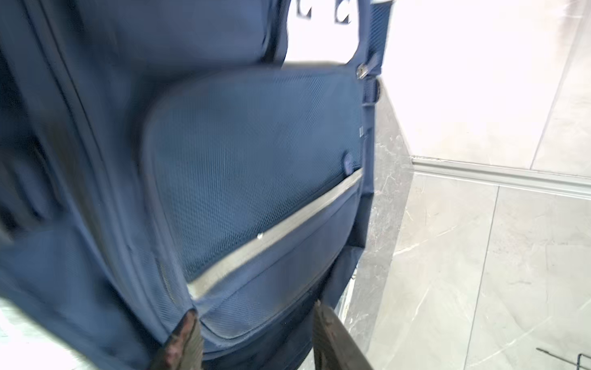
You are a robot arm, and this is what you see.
Query: Please tell me the depth of the surface at column 495, row 211 as seen from the camera. Answer in inches. Leave out the unit.
Result: 28.9
Query: Let me know the depth of the surface at column 17, row 9. Answer in inches. Leave out the unit.
Result: 2.9
Query: Which lies at a shorter distance from the camera: the surface at column 465, row 361 or the surface at column 296, row 98?
Result: surface at column 296, row 98
Query: Estimate the camera's range to the surface at column 510, row 353. Answer in inches. Leave out the unit.
Result: 25.3
Query: Estimate depth: the surface at column 539, row 356. Answer in inches. Leave out the unit.
Result: 24.6
Query: Report the point-to-point distance between the surface at column 567, row 273 and the surface at column 17, row 9. Answer in inches. Leave out the unit.
Result: 34.9
Query: How far away does the surface at column 567, row 273 sit from the point where this was shot in inches? Leave out the unit.
Result: 25.5
